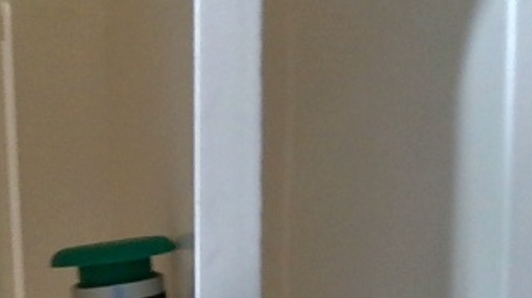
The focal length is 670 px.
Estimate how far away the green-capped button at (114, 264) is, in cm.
22.9
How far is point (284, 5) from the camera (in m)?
0.29
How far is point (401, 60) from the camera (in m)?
0.20
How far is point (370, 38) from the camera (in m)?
0.22
